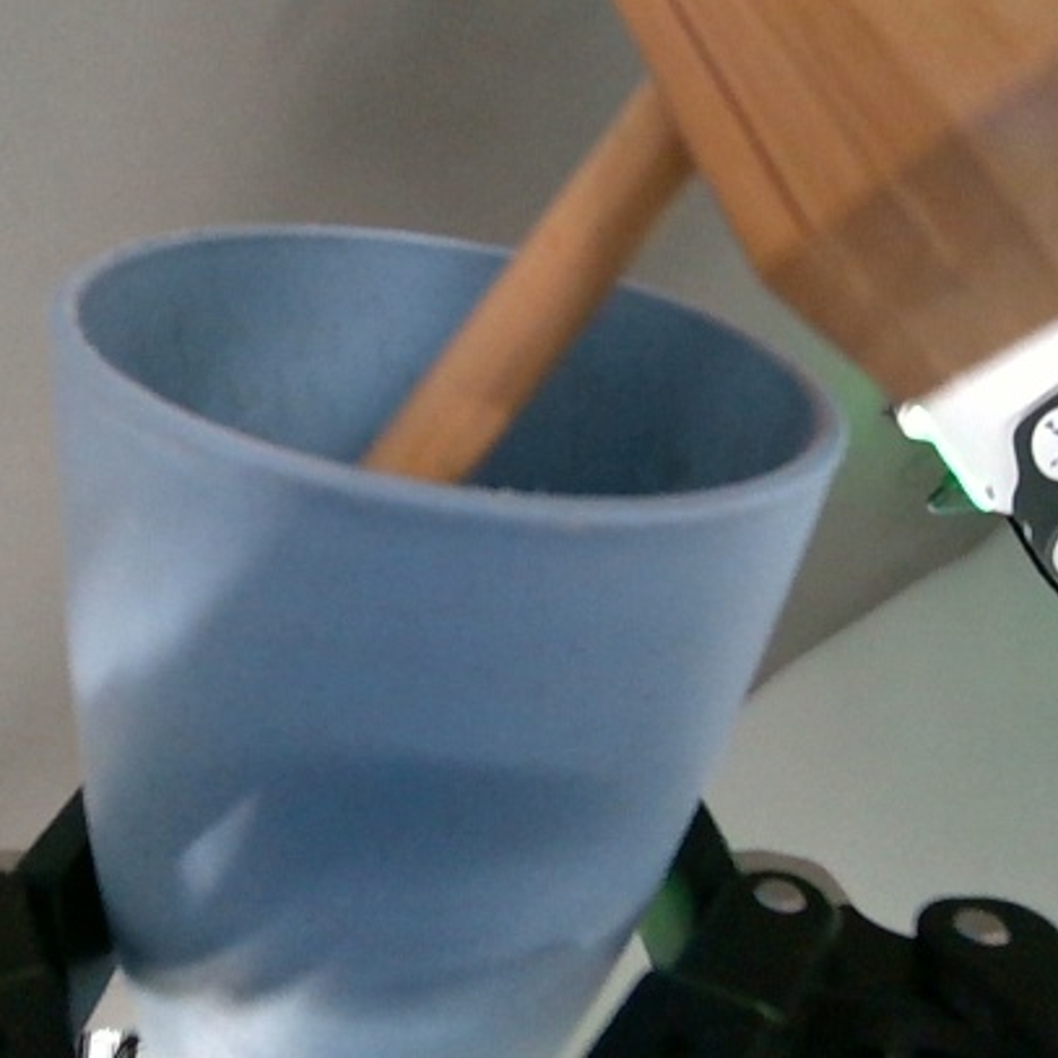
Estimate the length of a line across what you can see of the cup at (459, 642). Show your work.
True size: about 6.7 cm
Endpoints: (68, 642), (765, 642)
Size in pixels = 765 - 68 = 697 px
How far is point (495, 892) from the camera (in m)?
0.091
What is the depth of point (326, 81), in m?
0.419
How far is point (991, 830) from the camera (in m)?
0.693
